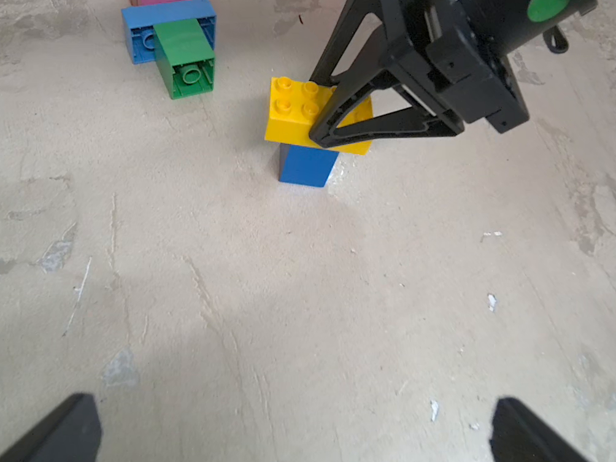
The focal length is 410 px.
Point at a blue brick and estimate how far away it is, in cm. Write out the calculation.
Position in the image: (308, 165)
Opposite edges: (280, 162), (332, 169)
Apparent span = sqrt((332 - 280)**2 + (169 - 162)**2) = 52 px
True span ~ 3.4 cm
Depth = focal length * true span / apparent span = 410 * 3.4 / 52 = 26.8 cm
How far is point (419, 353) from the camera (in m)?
0.238
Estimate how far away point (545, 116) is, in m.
0.377
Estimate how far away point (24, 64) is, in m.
0.280
